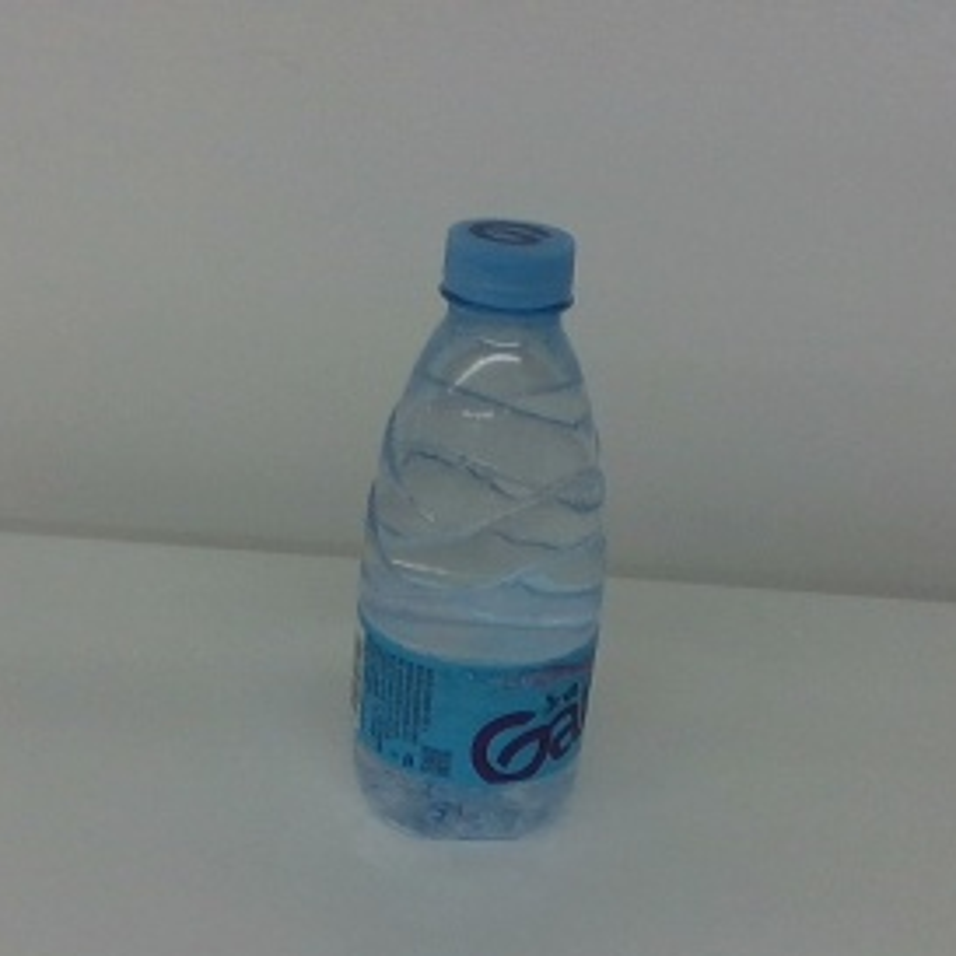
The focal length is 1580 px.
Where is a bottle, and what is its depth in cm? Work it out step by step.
Pixel: (481, 548)
Edge pixels: (365, 519), (602, 539)
Span in pixels = sqrt((602 - 365)^2 + (539 - 519)^2) = 238 px
Actual span ≈ 6.1 cm
Distance = focal length * actual span / span in pixels = 1580 * 6.1 / 238 = 40.5 cm
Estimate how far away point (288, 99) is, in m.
0.57
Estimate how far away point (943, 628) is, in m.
0.61
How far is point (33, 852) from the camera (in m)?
0.43
